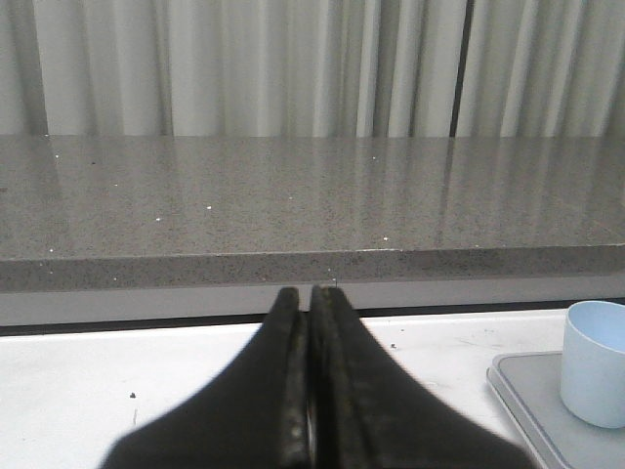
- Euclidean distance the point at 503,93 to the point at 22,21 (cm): 111.3
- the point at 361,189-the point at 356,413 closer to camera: point at 356,413
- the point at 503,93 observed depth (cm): 118.6
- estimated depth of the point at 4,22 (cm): 102.1
